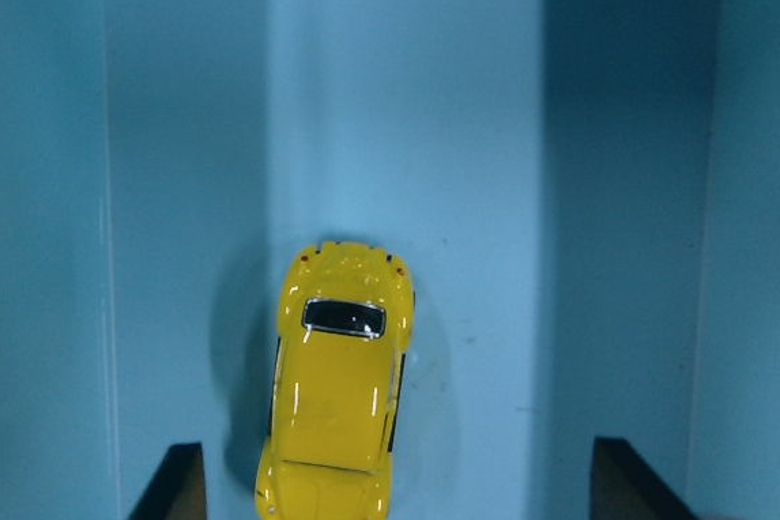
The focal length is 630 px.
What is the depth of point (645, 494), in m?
0.12
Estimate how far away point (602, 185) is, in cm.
22.6
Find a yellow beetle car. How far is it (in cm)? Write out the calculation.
Location: (346, 309)
Edge pixels: (274, 381), (397, 397)
Size in pixels = √((397 - 274)² + (397 - 381)²) = 124 px
Real size ≈ 4.0 cm
Distance = focal length · real size / size in pixels = 630 · 4.0 / 124 = 20.3 cm
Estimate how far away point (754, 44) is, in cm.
20.4
